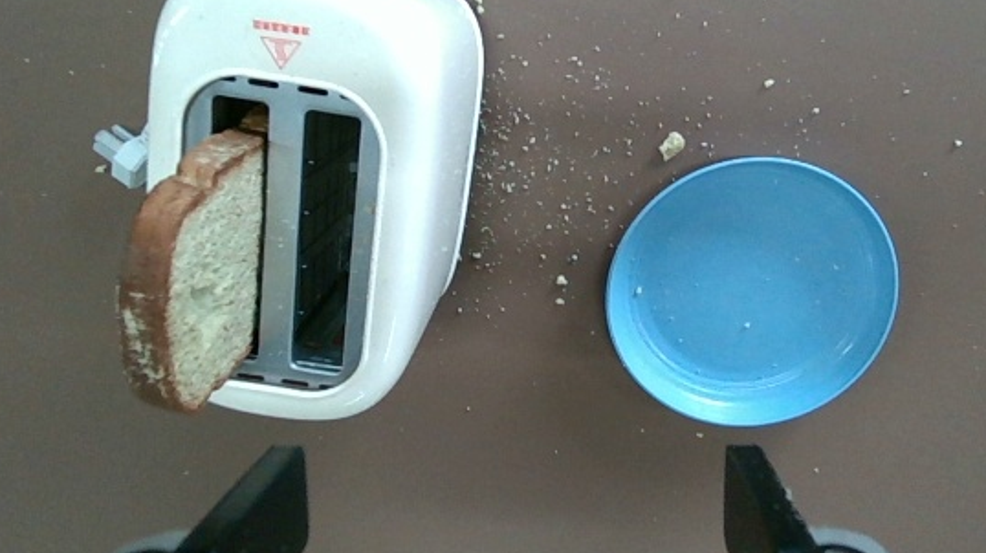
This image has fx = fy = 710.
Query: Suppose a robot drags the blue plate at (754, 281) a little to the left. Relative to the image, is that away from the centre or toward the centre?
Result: toward the centre
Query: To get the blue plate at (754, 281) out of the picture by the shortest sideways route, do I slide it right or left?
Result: right
